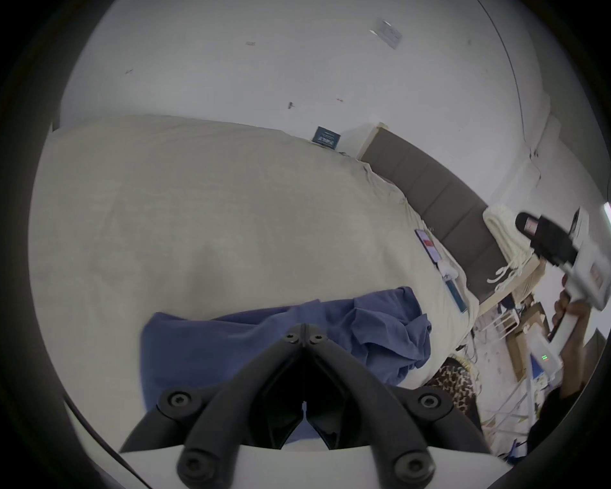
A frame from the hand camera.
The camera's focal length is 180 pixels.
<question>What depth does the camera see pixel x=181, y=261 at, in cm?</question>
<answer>20.8 centimeters.</answer>
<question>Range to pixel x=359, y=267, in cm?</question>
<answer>Depth: 36.3 centimeters.</answer>
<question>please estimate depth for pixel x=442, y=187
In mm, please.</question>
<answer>Estimated at 659 millimeters.</answer>
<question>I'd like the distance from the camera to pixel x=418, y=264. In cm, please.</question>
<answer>49.6 centimeters, roughly.</answer>
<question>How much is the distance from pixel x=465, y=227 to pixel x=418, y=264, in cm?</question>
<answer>approx 34.8 centimeters</answer>
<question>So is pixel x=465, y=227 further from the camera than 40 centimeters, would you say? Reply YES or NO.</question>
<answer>YES</answer>
